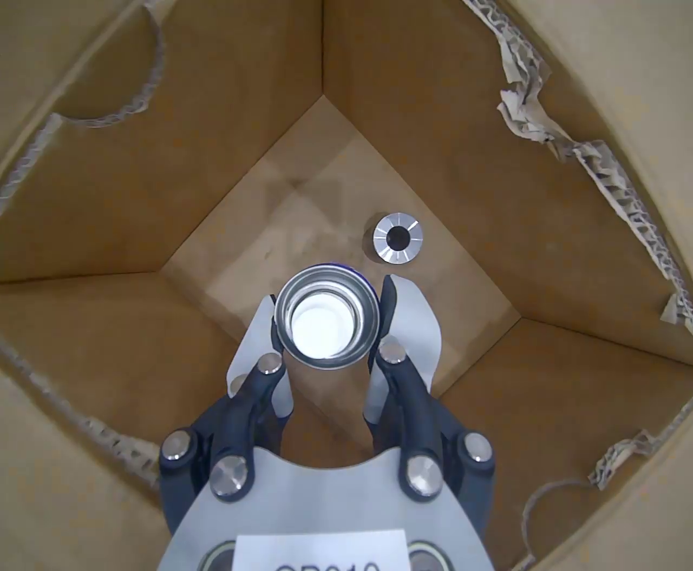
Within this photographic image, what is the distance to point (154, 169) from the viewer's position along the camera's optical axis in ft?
0.475

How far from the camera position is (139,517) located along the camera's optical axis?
0.336 ft

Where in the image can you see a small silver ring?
(399,239)

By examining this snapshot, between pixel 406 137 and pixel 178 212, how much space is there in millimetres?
182

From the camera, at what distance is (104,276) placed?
17.9 cm

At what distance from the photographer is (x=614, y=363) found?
0.167 m

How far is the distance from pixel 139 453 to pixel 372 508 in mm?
111

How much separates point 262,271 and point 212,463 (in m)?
0.200

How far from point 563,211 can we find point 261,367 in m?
0.167

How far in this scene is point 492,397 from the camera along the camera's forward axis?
227mm

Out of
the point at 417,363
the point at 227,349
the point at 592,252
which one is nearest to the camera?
the point at 417,363

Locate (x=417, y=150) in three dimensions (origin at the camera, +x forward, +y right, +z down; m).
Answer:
(0.194, 0.060, -0.103)

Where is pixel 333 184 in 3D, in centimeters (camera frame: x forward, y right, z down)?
(24.3, -0.5, -9.4)

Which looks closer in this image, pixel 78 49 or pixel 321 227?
pixel 78 49

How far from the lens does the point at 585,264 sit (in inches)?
5.76

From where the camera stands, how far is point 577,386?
0.176 m

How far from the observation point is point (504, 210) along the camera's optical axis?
16.9cm

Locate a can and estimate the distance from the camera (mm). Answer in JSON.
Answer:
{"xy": [325, 325], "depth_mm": 100}

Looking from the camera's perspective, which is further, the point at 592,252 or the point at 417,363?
the point at 592,252
